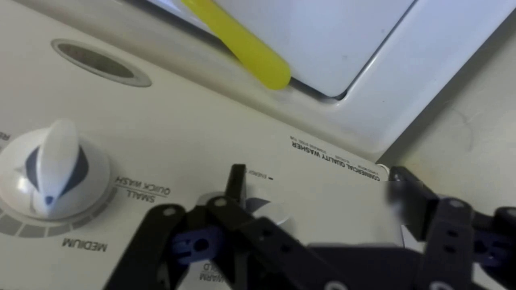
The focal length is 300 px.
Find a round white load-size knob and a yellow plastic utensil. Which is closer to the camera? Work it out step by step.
Round white load-size knob: pixel (54, 165), depth ~ 10.4 cm
Yellow plastic utensil: pixel (266, 65), depth ~ 21.9 cm
Comparison: 10.4 < 21.9
Closer: round white load-size knob
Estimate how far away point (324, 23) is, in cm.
21.4
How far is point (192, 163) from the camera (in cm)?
16.3
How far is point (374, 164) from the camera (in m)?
0.272
